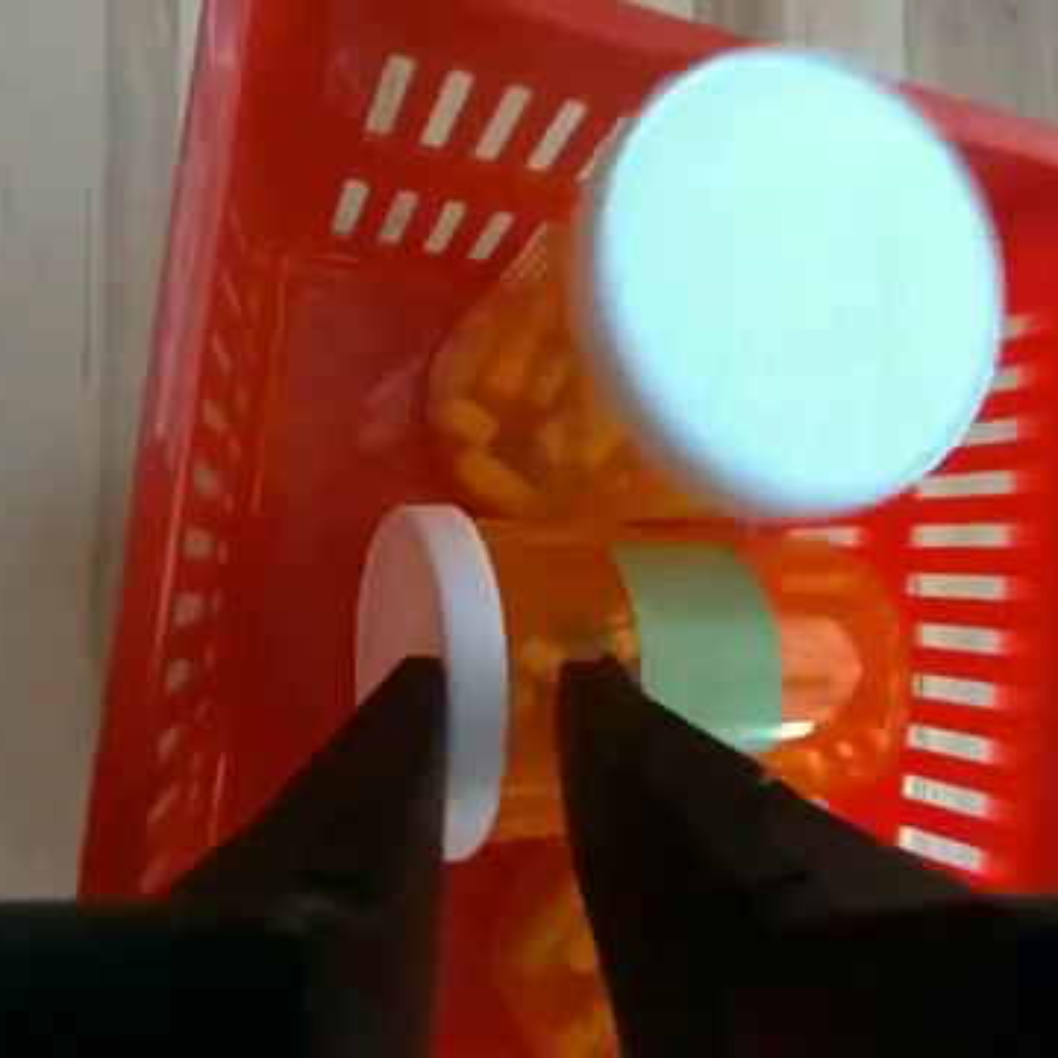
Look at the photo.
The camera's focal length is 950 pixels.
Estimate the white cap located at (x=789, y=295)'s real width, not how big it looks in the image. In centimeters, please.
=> 4.2
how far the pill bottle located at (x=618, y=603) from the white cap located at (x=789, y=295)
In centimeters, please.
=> 3.7
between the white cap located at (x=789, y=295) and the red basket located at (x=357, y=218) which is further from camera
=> red basket
